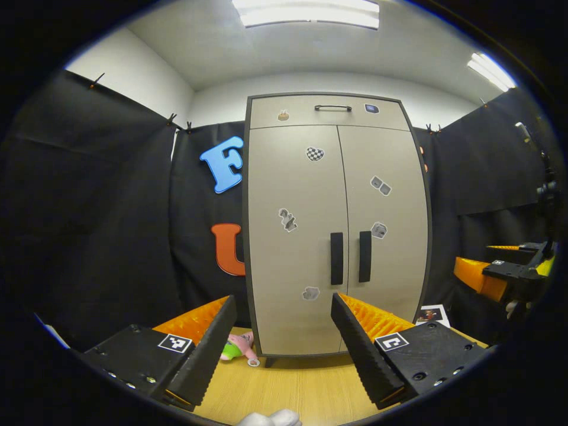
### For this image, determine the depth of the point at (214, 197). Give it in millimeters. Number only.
1091

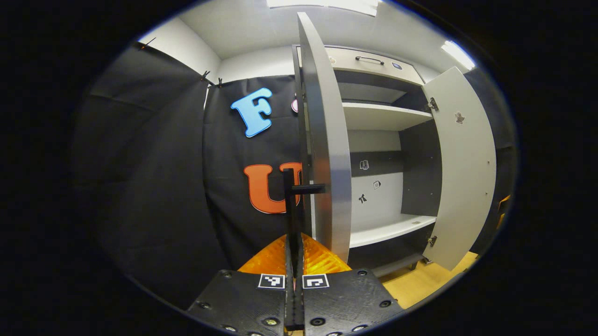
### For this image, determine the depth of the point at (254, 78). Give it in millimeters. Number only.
752

